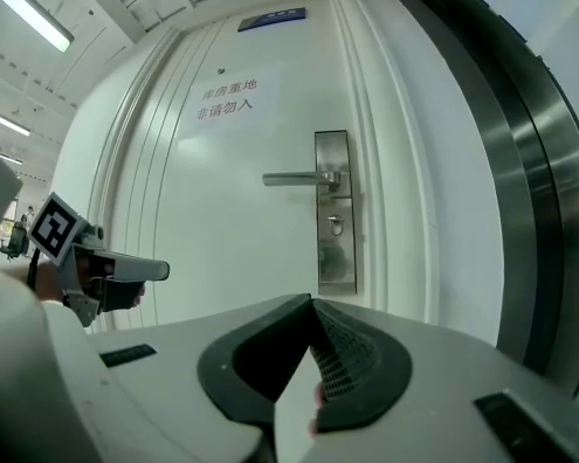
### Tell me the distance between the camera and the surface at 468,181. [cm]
23.1cm

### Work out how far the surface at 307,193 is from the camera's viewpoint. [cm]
34.5cm

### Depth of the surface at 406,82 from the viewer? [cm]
26.5cm

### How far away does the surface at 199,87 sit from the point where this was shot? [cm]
46.2cm

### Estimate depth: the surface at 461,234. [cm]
23.1cm

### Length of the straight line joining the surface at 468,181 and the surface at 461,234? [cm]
11.1cm

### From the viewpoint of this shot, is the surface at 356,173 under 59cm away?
yes

